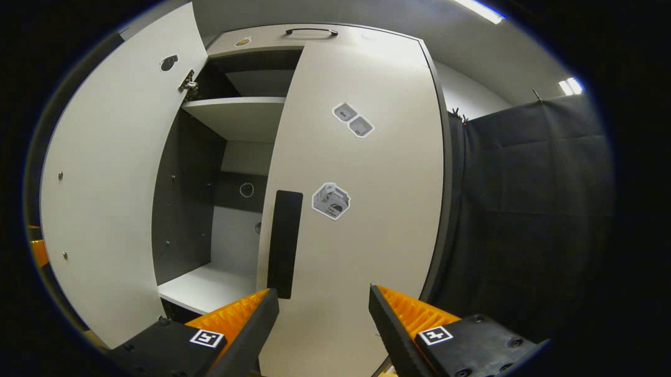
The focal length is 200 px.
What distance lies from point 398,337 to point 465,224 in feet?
3.67

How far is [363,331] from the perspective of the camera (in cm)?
22.7

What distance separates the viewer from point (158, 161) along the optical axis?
0.25m

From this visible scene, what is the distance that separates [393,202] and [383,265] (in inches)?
3.84

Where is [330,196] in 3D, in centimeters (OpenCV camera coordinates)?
(-0.6, 1.1, 24.5)

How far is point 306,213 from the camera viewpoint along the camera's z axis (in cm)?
24.0

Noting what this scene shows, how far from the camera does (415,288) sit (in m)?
0.24

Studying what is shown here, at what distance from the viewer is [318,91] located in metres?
0.26

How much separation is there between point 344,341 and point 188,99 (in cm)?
60.1

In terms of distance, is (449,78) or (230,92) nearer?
(230,92)

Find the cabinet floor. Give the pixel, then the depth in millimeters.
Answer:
(201, 286), 320 millimeters

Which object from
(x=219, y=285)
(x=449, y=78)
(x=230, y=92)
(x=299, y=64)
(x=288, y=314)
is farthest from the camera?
(x=449, y=78)

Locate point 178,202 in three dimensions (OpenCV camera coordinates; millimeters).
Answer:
(-345, 28, 336)

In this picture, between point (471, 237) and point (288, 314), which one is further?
point (471, 237)

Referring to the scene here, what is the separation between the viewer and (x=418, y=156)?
0.875 feet

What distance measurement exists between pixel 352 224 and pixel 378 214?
38mm

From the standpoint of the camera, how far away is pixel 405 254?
0.25 meters

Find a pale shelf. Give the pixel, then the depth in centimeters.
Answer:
(232,112), 34.8 centimeters

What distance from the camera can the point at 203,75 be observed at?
30.7 centimetres
